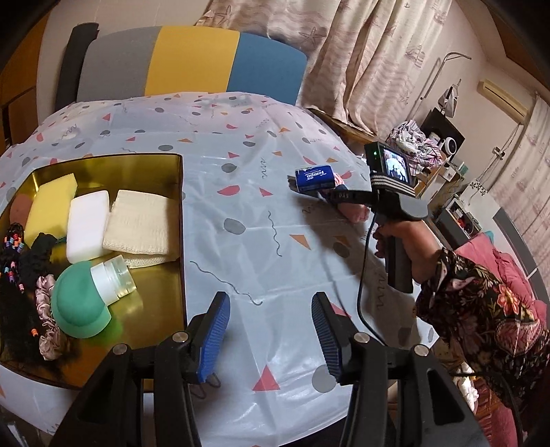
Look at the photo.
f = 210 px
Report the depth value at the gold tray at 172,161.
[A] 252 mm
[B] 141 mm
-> [A] 252 mm
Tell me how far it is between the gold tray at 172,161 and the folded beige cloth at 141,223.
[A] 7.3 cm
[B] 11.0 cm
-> [B] 11.0 cm
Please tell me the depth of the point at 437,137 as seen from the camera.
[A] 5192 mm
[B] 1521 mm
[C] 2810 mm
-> [B] 1521 mm
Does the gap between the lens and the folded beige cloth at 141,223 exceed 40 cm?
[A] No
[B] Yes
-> [A] No
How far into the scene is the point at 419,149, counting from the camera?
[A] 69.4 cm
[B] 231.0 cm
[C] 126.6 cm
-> [C] 126.6 cm
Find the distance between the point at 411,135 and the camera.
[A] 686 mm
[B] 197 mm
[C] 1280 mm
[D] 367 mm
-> [C] 1280 mm
